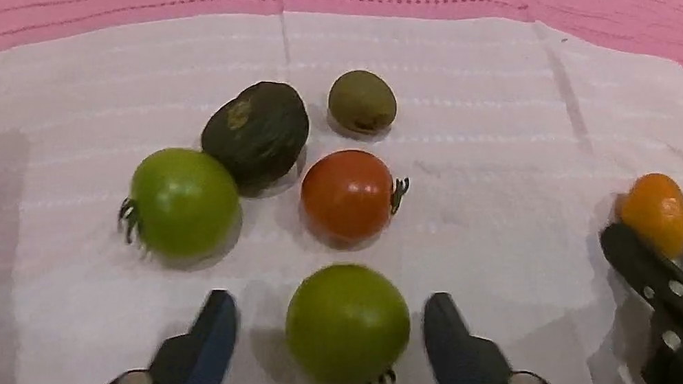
- If the gripper fingers can only open to 1.4 centimetres, is the red tomato located at column 351, row 193 narrow enough to fit between them? True or false?
- false
- In the image, going from the red tomato located at column 351, row 193 to the green tomato located at column 347, row 317, is the direction up or down?
- down
